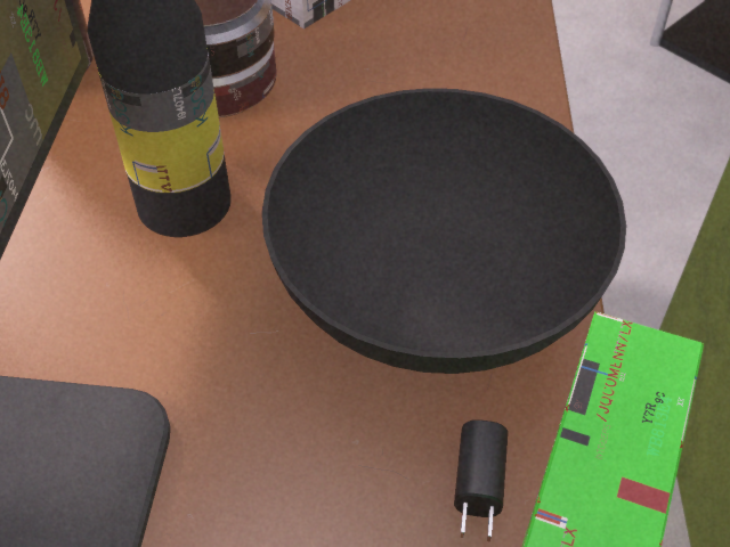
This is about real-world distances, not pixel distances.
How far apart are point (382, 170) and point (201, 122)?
120 millimetres

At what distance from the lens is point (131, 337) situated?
0.544 metres

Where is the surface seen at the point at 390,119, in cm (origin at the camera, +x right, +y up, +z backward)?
(1.6, 9.4, -58.6)

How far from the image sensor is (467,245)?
0.582 meters

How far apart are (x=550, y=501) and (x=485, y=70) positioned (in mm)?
469

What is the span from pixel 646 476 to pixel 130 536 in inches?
10.83

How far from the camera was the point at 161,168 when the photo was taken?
544 millimetres

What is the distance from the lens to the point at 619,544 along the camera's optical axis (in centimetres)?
26.4

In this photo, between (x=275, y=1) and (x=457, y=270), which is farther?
(x=275, y=1)

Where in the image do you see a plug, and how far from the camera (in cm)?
(481, 471), 46.6 cm

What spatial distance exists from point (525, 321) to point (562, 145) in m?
0.108

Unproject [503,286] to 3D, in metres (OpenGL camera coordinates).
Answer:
(0.081, -0.008, -0.562)

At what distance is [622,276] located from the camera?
4.764ft

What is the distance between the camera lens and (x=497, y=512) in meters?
0.469

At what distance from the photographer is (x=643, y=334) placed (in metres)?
0.307

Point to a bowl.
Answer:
(443,229)

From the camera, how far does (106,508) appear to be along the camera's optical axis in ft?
1.538

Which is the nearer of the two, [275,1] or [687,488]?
[275,1]

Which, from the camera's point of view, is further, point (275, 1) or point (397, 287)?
point (275, 1)
